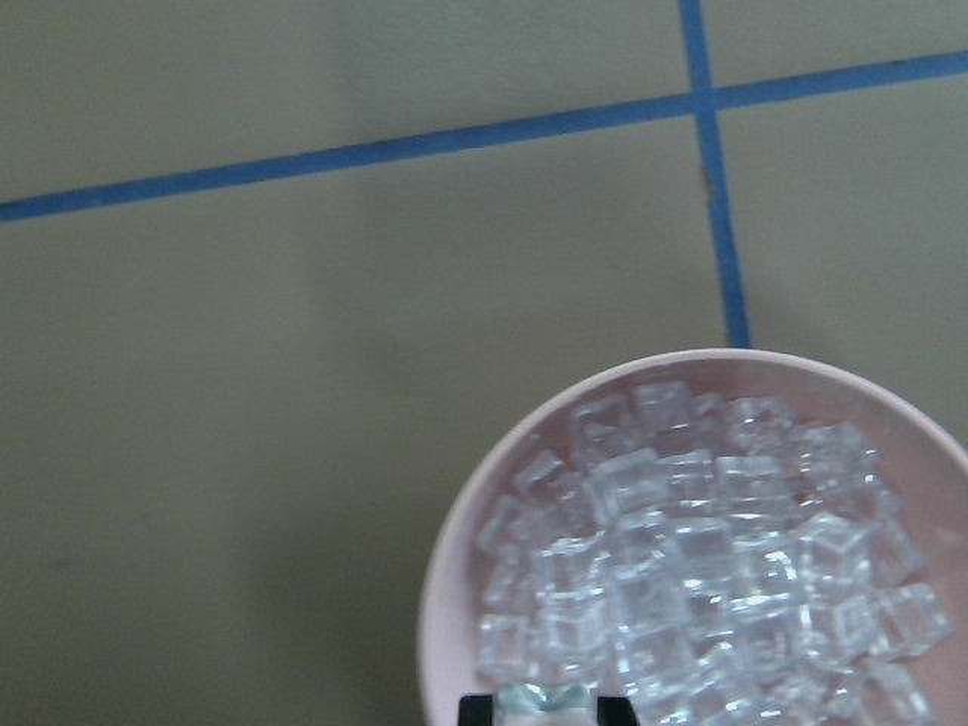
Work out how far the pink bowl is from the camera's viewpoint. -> about 23.7 centimetres
